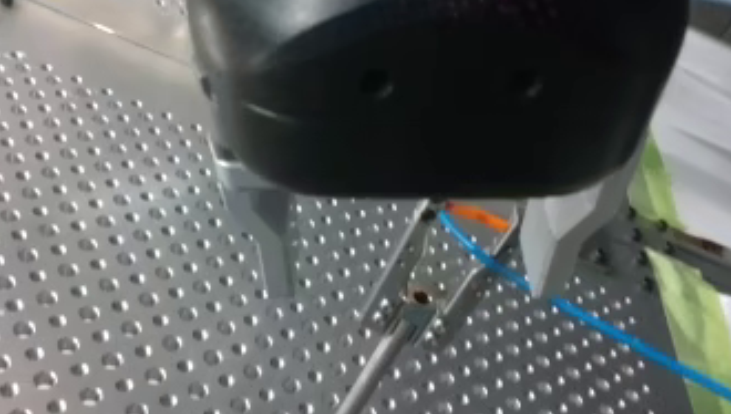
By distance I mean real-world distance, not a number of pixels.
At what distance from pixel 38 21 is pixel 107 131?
0.398 feet

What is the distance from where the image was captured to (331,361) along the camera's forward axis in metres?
0.341

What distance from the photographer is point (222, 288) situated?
1.151 feet

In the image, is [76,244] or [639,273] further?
[639,273]

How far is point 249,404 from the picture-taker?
306 mm

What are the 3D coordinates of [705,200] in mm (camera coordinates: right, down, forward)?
(321, -6, 640)

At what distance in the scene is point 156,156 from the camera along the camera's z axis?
410 mm

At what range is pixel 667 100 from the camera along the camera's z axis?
825 millimetres

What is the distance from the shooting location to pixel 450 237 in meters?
0.455

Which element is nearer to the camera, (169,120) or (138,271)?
(138,271)

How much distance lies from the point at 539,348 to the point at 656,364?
3.55 inches

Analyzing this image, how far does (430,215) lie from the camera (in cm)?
19.6

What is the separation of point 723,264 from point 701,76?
1.609 feet

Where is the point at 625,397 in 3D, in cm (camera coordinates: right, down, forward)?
(15.6, 11.4, 39.9)

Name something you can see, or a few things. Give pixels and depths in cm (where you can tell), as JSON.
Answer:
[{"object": "fork clip", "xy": [419, 295], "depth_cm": 22.1}, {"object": "blue cable", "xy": [643, 346]}]

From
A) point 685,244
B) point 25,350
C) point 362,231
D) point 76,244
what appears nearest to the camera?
point 25,350

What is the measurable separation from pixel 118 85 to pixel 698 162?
567 mm

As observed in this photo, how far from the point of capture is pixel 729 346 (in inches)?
18.63
